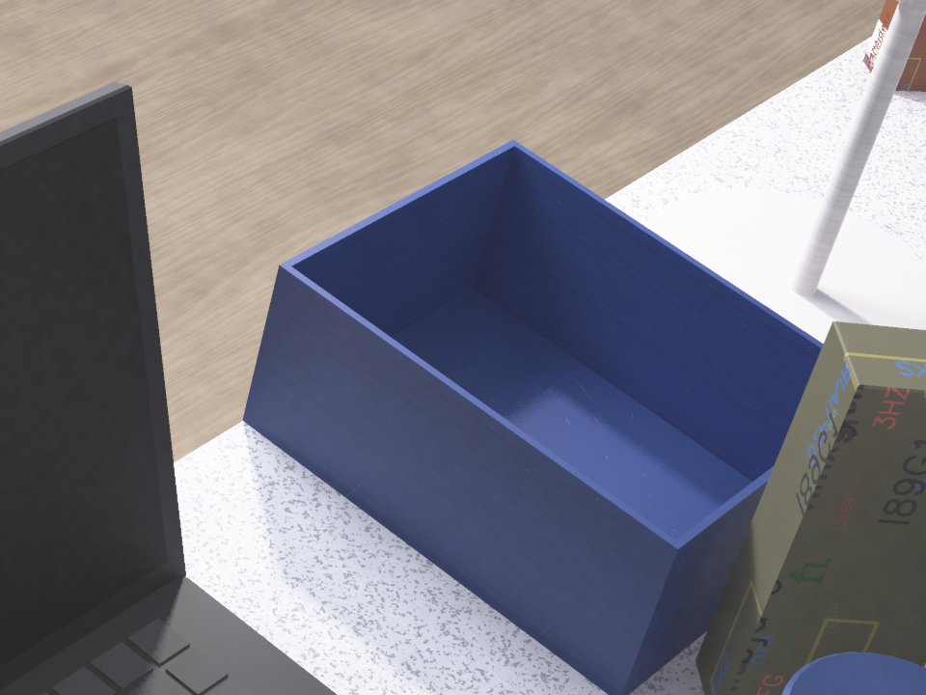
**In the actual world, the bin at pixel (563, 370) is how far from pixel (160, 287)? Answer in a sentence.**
They're about 117.9 centimetres apart.

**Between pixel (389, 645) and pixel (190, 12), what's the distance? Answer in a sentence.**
It comes to 170.5 centimetres.

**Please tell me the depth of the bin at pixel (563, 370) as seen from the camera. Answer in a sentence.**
The camera is 115.5 centimetres from the bin at pixel (563, 370).

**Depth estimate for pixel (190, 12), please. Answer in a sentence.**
It's about 263.6 centimetres away.

